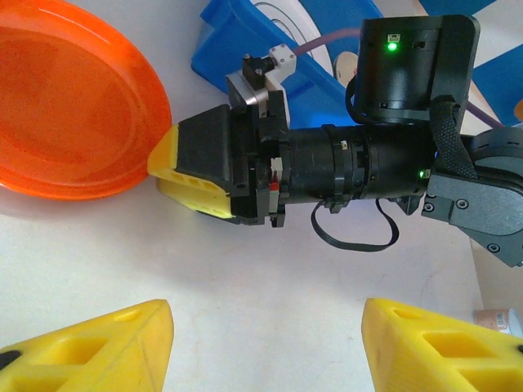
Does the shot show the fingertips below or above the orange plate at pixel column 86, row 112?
below
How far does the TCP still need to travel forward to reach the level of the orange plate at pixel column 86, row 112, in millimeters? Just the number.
164
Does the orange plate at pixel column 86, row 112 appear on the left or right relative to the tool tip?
left
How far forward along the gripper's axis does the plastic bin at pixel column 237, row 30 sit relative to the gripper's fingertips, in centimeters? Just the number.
22.8
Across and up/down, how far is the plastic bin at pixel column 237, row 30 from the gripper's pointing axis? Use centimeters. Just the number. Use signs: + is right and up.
[-2.4, 8.0]
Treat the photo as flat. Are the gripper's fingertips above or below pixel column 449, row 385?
above
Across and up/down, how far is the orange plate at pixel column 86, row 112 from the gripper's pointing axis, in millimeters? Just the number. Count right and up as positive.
[-130, 26]
